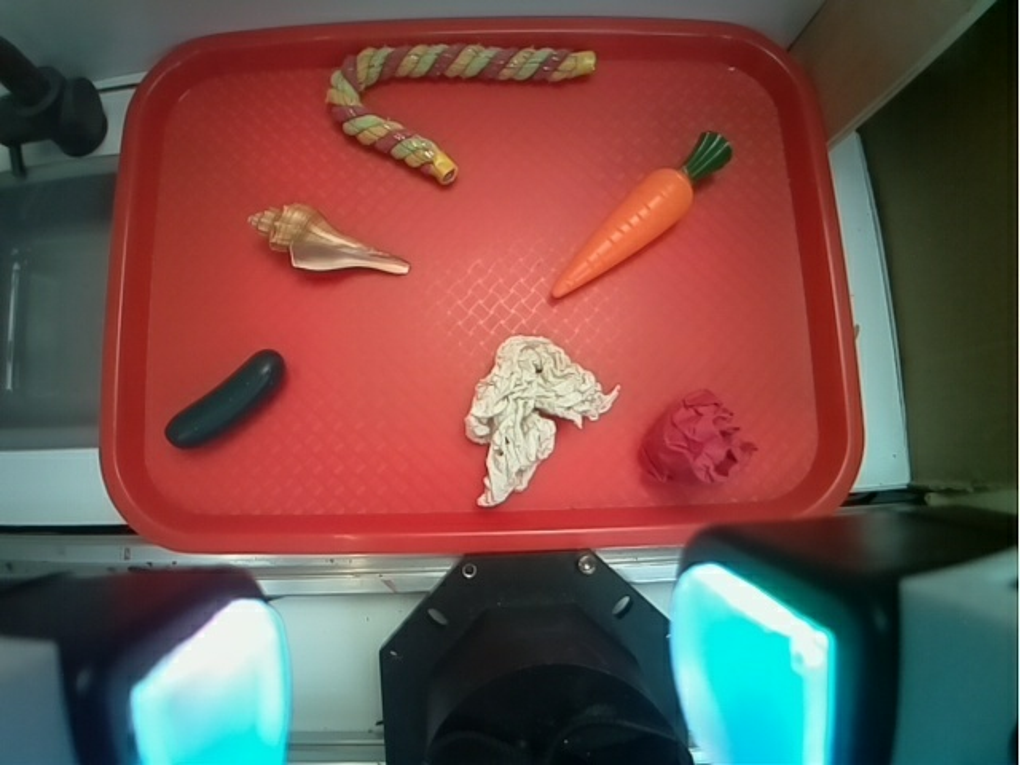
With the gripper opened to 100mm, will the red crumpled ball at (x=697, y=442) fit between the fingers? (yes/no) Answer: yes
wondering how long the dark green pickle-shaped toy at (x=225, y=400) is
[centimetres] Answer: Somewhere around 7.2cm.
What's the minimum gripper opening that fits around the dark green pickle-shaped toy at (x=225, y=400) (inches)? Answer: Around 0.8in across.
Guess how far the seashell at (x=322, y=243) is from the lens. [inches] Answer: Approximately 10.8in.
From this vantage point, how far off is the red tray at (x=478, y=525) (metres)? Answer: Depth: 0.268m.
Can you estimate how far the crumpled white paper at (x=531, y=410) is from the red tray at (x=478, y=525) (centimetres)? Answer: 6.4cm or so.
